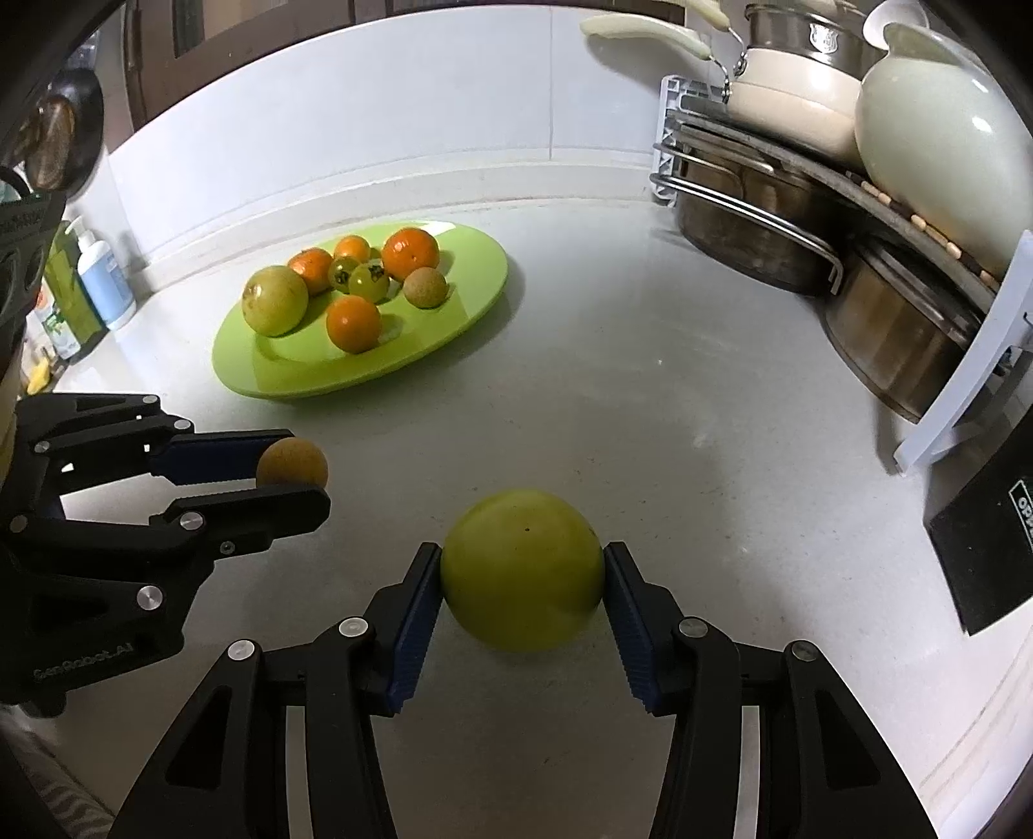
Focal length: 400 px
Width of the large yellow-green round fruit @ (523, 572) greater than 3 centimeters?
yes
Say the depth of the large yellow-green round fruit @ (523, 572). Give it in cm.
The camera is 9.3 centimeters from the large yellow-green round fruit @ (523, 572).
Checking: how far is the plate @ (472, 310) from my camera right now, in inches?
Looks like 8.3 inches.
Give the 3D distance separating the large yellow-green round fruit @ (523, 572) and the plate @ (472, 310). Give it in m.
Roughly 0.161 meters.
